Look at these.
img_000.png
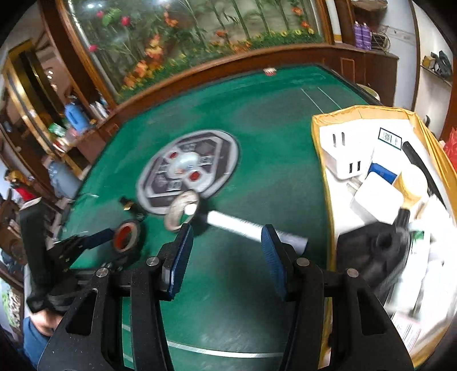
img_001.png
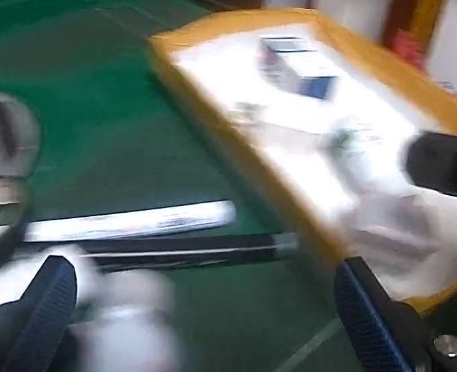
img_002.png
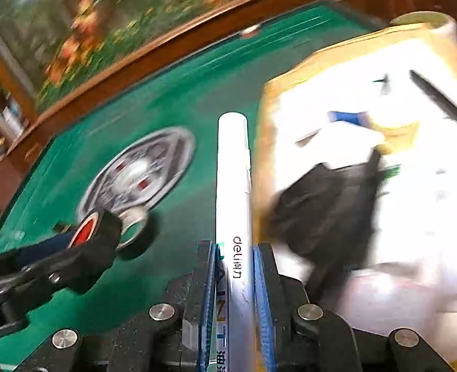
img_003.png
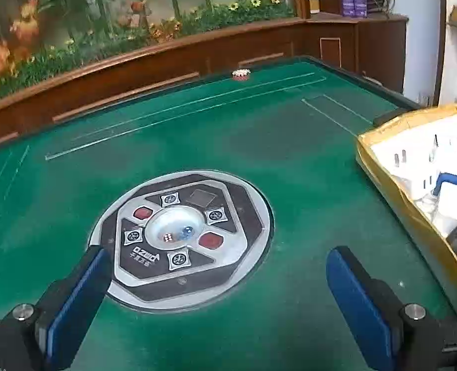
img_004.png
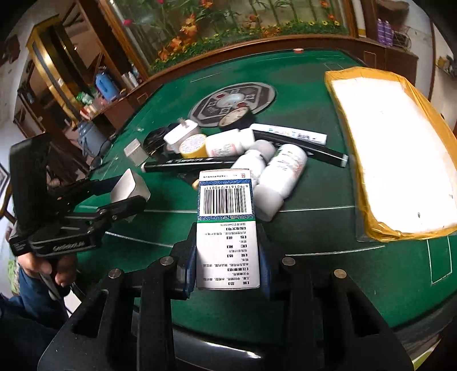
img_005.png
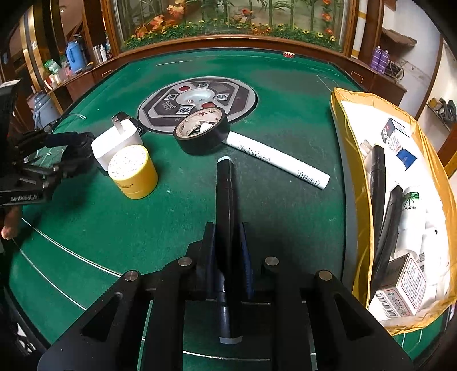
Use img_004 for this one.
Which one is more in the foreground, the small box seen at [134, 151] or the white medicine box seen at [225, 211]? The white medicine box
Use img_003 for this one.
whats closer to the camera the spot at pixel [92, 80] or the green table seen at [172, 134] The green table seen at [172, 134]
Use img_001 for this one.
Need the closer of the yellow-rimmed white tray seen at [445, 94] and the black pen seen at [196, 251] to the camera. The black pen
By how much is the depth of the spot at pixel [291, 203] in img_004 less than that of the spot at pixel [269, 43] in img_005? 66.9 cm
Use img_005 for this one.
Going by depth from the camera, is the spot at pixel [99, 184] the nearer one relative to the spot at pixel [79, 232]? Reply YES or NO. NO
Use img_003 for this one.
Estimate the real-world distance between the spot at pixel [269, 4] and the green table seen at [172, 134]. 111.1 cm
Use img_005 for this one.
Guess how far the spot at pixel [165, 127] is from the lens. 20.3 cm
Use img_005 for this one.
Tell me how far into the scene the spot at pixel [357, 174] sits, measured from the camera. 11.6 cm
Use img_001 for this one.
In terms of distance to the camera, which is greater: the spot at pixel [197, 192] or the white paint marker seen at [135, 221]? The spot at pixel [197, 192]
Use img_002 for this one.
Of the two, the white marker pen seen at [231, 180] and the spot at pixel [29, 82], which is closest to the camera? The white marker pen seen at [231, 180]
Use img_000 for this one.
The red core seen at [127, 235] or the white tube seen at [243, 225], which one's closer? The white tube
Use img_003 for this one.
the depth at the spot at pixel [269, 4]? 122.7 cm
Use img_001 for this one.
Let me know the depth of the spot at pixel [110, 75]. 37.7 cm
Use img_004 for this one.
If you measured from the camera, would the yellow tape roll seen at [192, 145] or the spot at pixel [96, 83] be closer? The yellow tape roll seen at [192, 145]
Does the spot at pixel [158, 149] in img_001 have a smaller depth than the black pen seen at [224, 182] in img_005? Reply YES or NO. NO
